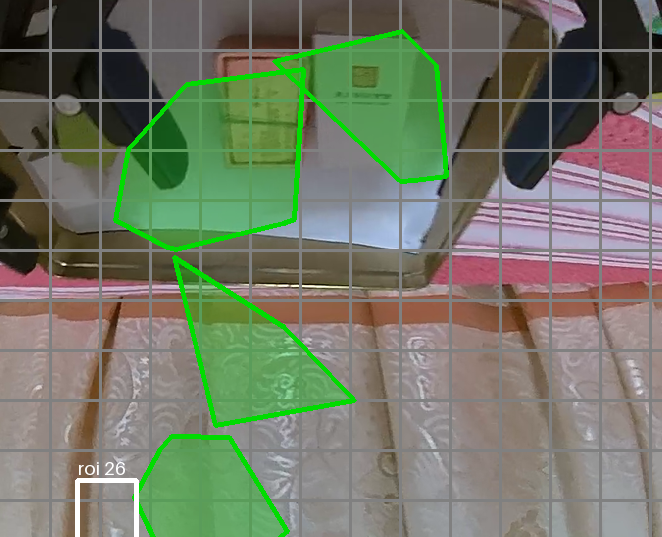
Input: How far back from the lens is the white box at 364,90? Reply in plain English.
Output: In camera coordinates, the white box at 364,90 has a depth of 5.8 inches.
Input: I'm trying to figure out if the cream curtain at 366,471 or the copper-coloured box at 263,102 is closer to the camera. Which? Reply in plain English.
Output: Between the cream curtain at 366,471 and the copper-coloured box at 263,102, the lens is nearest to the copper-coloured box.
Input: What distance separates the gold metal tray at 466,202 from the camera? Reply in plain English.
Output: The distance between the lens and the gold metal tray at 466,202 is 7.5 inches.
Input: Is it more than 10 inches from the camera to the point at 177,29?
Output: No
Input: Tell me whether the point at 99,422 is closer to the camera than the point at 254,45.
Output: No
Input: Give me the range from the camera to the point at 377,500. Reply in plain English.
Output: The camera sees the point at 377,500 at a depth of 10.7 inches.
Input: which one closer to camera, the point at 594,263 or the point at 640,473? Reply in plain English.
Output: Of the point at 594,263 and the point at 640,473, the one in front from the camera's view is the point at 640,473.
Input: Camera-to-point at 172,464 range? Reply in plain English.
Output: In this image, the depth of the point at 172,464 is roughly 11.4 inches.
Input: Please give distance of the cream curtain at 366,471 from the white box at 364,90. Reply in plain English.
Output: The segment joining the cream curtain at 366,471 and the white box at 364,90 has a length of 11.0 inches.
